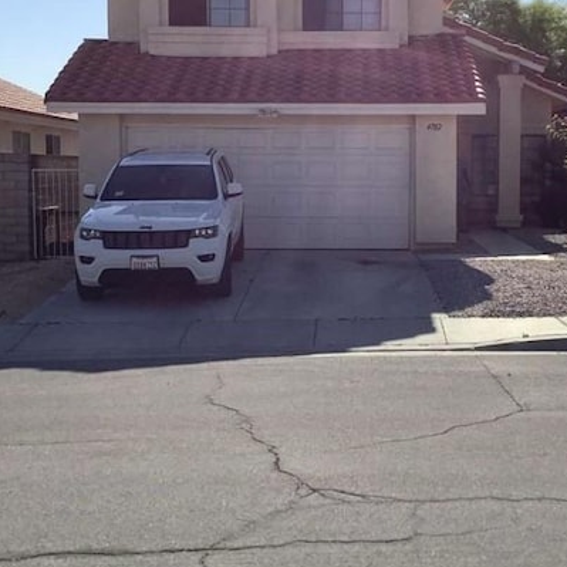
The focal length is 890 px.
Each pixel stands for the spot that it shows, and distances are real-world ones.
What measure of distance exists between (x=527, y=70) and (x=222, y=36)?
284 inches

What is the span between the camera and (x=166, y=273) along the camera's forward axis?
11.3 meters

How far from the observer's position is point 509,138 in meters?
19.6

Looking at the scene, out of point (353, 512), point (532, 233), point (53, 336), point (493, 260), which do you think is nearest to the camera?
point (353, 512)

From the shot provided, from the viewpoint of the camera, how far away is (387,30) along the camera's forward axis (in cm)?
1695

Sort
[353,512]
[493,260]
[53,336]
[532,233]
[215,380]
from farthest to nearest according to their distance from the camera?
[532,233] → [493,260] → [53,336] → [215,380] → [353,512]

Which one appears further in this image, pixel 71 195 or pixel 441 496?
pixel 71 195

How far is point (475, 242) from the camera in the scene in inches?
674

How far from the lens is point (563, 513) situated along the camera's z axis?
483 centimetres

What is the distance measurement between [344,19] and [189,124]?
12.9ft

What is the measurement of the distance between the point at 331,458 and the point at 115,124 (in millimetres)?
11335

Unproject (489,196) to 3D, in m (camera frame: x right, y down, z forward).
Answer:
(4.74, -1.99, 20.19)

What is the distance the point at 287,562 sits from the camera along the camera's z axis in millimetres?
4366

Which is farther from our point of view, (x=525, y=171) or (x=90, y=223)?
(x=525, y=171)

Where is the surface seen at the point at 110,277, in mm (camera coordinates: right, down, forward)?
(-2190, -80, 11465)

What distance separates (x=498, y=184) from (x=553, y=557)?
53.8 ft

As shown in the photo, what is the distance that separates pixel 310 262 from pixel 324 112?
265cm

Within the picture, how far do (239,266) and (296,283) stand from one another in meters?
1.71

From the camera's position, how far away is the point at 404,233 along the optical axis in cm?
1595

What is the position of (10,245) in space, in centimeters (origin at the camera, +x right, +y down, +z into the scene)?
(-463, -67, 1547)

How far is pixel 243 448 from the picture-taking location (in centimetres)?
615

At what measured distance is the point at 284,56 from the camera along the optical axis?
1686 cm

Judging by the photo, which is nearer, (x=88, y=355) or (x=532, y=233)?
(x=88, y=355)
